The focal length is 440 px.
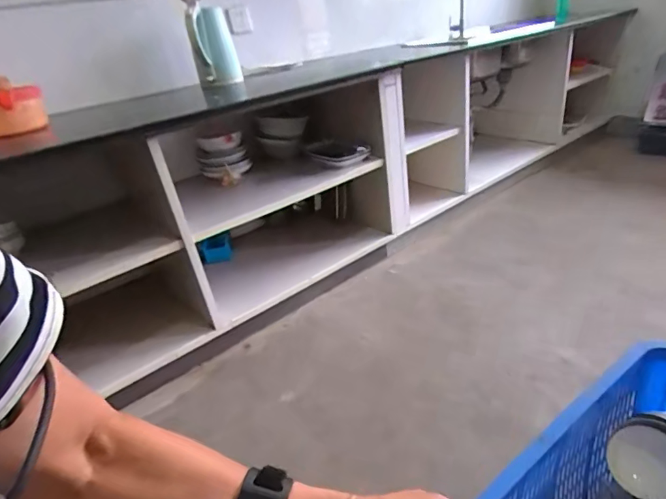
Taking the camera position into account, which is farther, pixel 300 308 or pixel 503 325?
pixel 300 308

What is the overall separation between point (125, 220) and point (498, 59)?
1.827m

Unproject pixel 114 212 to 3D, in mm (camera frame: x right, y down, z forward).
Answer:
(-653, -110, 1380)

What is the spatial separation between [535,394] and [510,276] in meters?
0.695

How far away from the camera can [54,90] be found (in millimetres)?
1649

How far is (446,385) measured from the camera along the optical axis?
1202 millimetres

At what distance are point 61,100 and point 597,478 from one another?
1967 millimetres

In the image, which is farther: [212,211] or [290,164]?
[290,164]

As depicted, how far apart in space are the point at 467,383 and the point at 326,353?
0.495m

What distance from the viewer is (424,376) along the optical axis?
1254 millimetres

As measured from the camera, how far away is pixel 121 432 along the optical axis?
1.059ft

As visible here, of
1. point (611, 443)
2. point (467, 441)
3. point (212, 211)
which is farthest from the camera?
point (212, 211)

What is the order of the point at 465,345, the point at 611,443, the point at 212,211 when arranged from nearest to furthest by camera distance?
the point at 611,443
the point at 465,345
the point at 212,211

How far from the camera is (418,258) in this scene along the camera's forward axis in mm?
1821

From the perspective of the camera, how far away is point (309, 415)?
1.344 metres

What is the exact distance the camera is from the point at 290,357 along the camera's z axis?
1.491m

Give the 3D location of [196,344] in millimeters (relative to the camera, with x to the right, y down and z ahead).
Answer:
(-437, 312, 1456)

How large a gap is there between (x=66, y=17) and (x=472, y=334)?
5.651 ft

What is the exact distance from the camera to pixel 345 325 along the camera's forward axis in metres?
1.597

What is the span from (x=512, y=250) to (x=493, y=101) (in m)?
1.082

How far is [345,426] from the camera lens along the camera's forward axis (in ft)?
4.236

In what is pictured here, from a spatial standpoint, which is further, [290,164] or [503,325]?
[290,164]

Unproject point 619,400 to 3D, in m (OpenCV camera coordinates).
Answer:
(0.497, 0.262, 0.717)
